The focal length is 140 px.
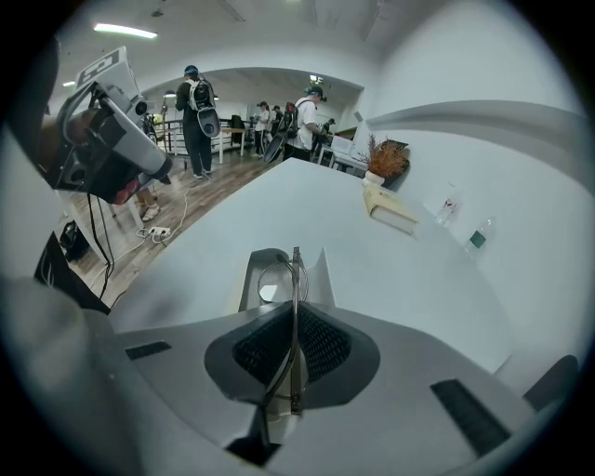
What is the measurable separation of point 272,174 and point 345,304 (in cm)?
47.0

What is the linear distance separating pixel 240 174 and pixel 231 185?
585 millimetres

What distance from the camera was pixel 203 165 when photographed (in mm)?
1975

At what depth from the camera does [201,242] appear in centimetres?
18.6

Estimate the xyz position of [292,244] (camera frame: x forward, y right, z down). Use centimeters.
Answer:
(22.9, -0.8, 1.4)

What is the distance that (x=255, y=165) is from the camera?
307.7 cm

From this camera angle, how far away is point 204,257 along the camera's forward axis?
16.8 cm

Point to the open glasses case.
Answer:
(254, 280)

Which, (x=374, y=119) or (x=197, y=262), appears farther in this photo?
(x=374, y=119)

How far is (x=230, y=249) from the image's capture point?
0.189 meters

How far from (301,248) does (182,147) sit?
15.904ft

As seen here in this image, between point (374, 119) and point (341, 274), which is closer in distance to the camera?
point (341, 274)

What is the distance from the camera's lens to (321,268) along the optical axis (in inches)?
6.19

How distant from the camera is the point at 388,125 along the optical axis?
1.442 metres

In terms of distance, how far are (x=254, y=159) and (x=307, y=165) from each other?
3468 millimetres

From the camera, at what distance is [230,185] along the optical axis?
81.01 inches

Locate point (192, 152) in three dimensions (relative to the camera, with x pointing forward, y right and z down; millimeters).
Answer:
(1720, -1639, -1294)

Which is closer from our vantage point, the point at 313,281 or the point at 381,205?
the point at 313,281
